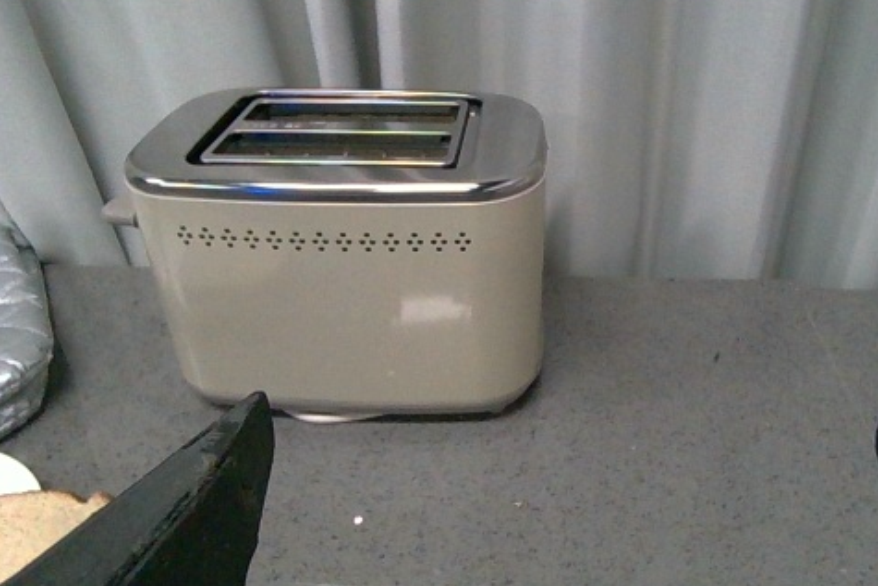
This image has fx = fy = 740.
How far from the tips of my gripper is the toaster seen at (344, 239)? 33.2 cm.
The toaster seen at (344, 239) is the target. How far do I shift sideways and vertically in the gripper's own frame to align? Left: 9.7 cm, down: 13.5 cm.
